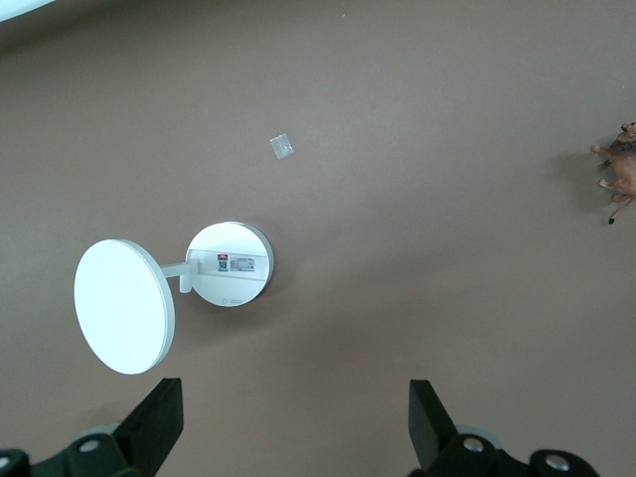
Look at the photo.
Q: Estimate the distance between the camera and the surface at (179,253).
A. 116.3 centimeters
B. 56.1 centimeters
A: B
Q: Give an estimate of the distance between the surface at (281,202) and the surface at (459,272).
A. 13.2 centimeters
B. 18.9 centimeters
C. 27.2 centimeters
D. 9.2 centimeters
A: C
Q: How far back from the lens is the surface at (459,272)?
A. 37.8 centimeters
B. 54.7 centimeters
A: B
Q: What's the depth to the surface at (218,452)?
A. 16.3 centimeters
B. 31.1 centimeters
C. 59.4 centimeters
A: C
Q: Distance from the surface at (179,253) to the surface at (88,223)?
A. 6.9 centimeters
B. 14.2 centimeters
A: B
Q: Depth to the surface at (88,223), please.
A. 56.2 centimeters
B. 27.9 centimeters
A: A
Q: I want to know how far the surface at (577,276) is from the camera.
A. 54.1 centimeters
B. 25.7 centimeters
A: A
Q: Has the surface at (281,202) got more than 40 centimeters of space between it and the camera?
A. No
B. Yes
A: B
